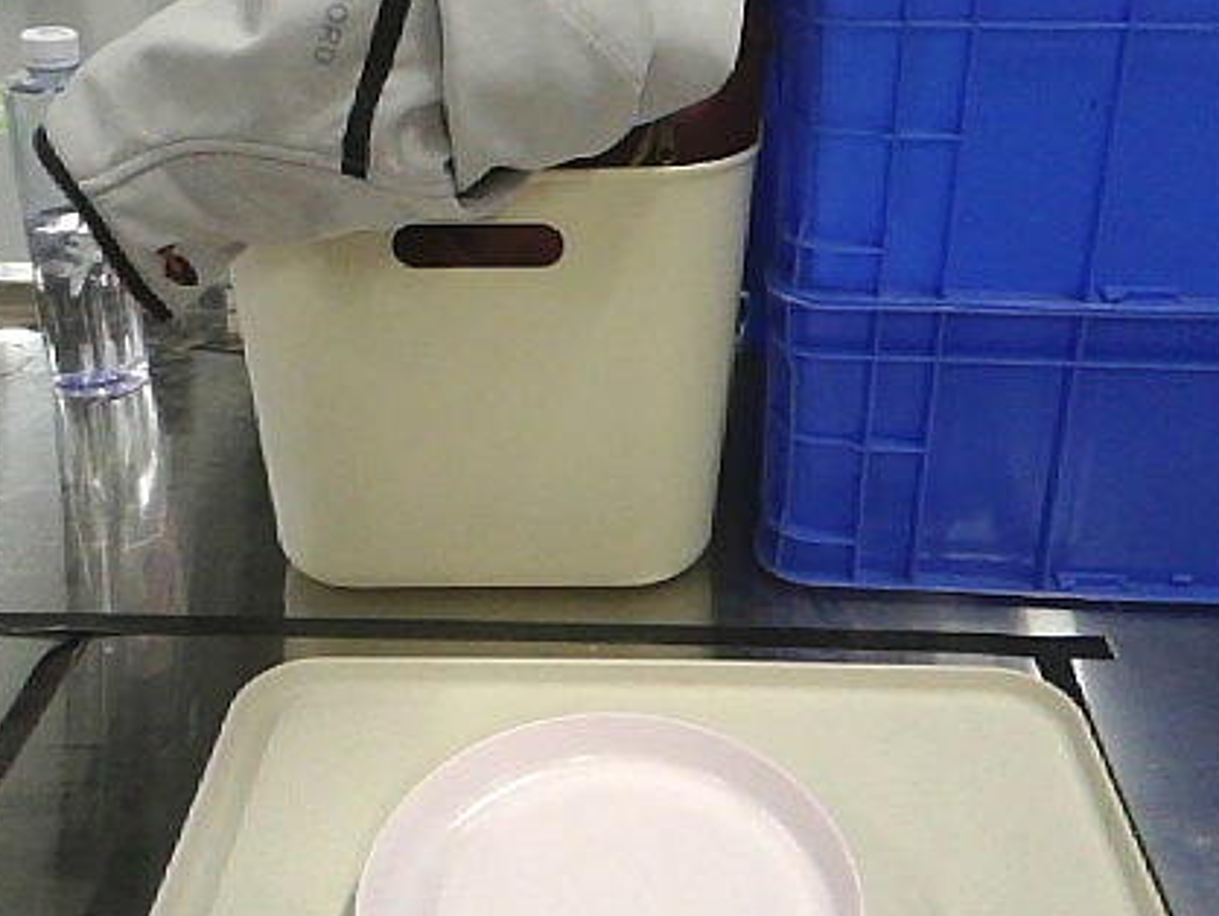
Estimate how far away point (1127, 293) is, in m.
0.658
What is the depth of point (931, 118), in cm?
62.9
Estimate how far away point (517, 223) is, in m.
0.643
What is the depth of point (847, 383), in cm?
68.9
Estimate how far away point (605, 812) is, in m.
0.585
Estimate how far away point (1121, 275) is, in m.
0.658
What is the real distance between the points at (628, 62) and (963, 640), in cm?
34.7
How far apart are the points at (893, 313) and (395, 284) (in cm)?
22.9
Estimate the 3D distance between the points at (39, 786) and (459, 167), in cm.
32.9
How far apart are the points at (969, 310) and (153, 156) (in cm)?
36.2
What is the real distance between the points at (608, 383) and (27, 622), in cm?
32.1
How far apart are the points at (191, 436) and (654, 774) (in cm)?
41.3
